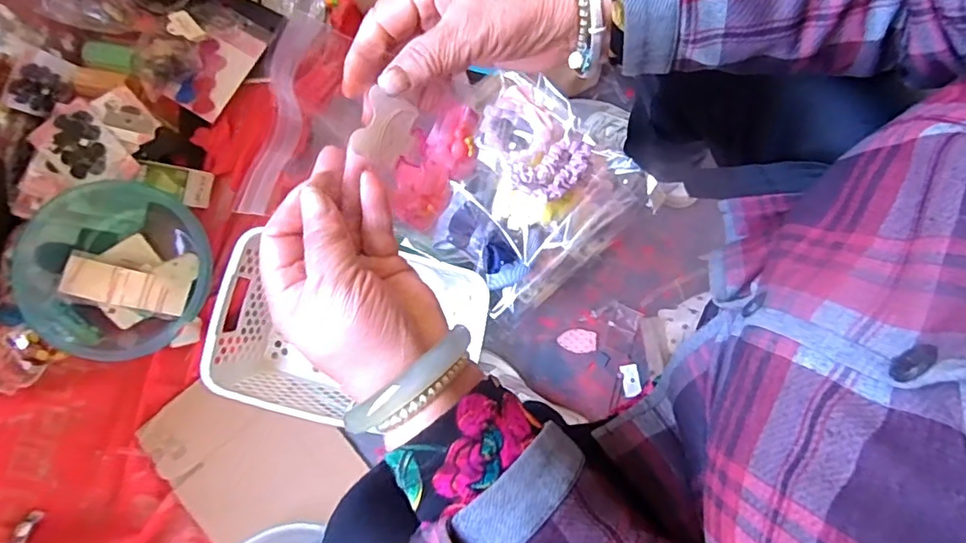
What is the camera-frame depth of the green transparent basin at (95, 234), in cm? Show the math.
Opposite edges: (4, 271), (212, 271)
Real span across the line of sight ~ 27.6 cm
Span in pixels = 212 - 4 = 208 px
Focal length ~ 550 px
Distance from the camera = focal length * real span / span in pixels = 550 * 27.6 / 208 = 73.0 cm
